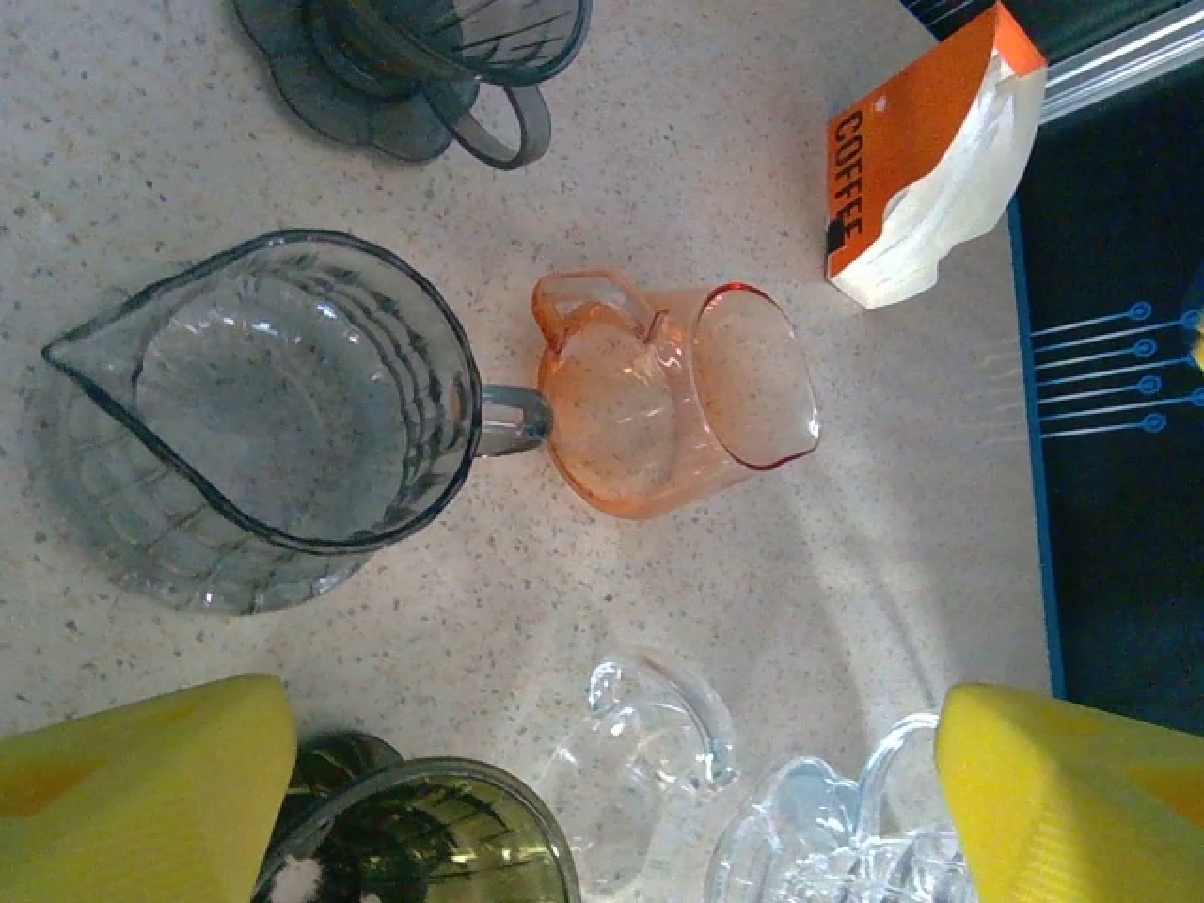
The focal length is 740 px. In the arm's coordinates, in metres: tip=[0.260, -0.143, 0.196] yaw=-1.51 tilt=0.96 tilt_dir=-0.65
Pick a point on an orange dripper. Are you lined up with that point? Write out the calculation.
Orange dripper: pixel (668, 396)
Spot straight below the gripper: (212, 643)
Error right in the picture ≈ 0.130 m
Error up in the picture ≈ 0.088 m
Picture right, in the arm's axes = (cos(yaw), sin(yaw)) = (cos(-1.51), sin(-1.51)) = (0.061, -0.998)
Picture up, in the arm's axes = (-sin(yaw), cos(yaw)) = (0.998, 0.061)
Move = error right × picture right + error up × picture up = 0.130 × (0.061, -0.998) + 0.088 × (0.998, 0.061) = (0.096, -0.124) m
Target = tip + move = (0.260, -0.143) + (0.096, -0.124) = (0.356, -0.267) m
Length of the move = √(0.096² + (-0.124)²) = 0.157 m
Lined up (within 0.02 m)? 0.157 ≥ 0.02, so no
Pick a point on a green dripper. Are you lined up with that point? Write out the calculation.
Green dripper: pixel (414, 838)
Spot straight below the gripper: (212, 643)
Error right in the picture ≈ 0.052 m
Error up in the picture ≈ -0.057 m
Picture right, in the arm's axes = (cos(yaw), sin(yaw)) = (cos(-1.51), sin(-1.51)) = (0.061, -0.998)
Picture up, in the arm's axes = (-sin(yaw), cos(yaw)) = (0.998, 0.061)
Move = error right × picture right + error up × picture up = 0.052 × (0.061, -0.998) + (-0.057) × (0.998, 0.061) = (-0.054, -0.055) m
Target = tip + move = (0.260, -0.143) + (-0.054, -0.055) = (0.206, -0.198) m
Length of the move = √((-0.054)² + (-0.055)²) = 0.077 m
Lined up (within 0.02 m)? 0.077 ≥ 0.02, so no
